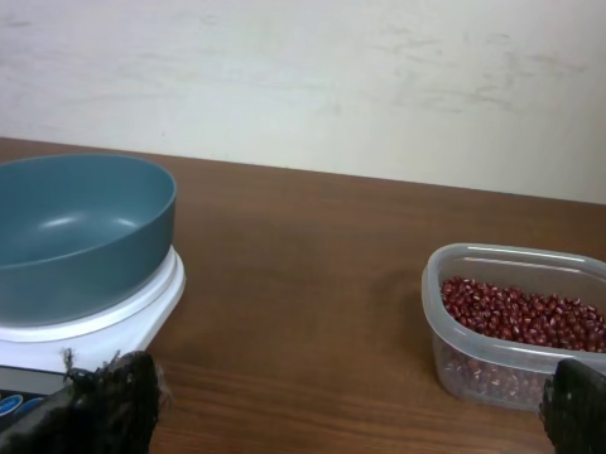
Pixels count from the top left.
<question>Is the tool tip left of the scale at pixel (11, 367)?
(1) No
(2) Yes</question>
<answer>1</answer>
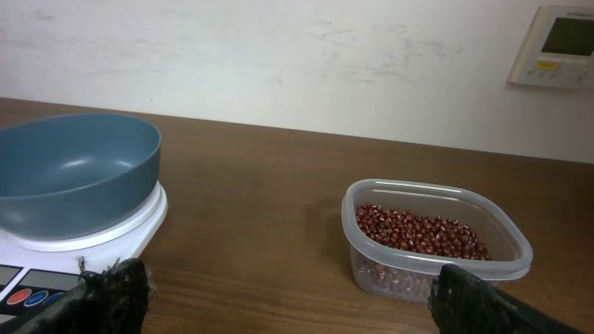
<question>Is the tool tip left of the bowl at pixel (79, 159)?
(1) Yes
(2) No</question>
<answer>2</answer>
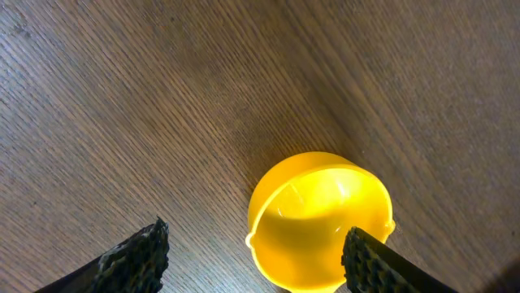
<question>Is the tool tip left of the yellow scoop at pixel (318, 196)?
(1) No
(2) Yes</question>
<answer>2</answer>
